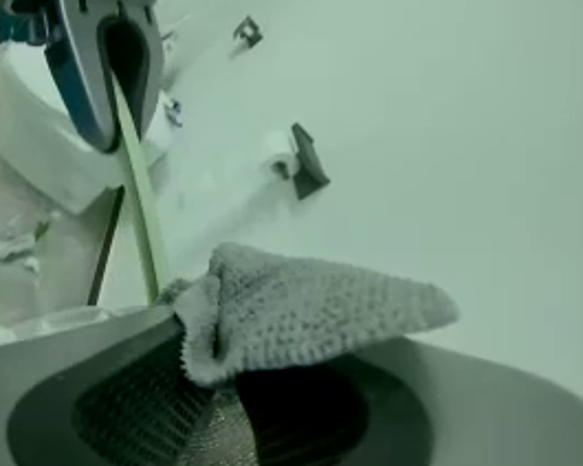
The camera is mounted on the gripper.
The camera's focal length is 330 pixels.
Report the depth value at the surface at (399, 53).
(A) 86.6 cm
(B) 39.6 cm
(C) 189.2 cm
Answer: (A) 86.6 cm
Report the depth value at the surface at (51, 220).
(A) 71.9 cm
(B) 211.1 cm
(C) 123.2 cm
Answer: (C) 123.2 cm
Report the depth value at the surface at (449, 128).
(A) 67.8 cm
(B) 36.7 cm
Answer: (A) 67.8 cm
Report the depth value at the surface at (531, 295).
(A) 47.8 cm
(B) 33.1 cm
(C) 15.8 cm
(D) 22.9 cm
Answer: (A) 47.8 cm
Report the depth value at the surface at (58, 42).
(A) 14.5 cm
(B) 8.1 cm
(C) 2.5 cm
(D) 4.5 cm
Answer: (A) 14.5 cm
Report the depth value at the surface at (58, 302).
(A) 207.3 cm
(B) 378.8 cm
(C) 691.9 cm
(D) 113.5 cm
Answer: (D) 113.5 cm
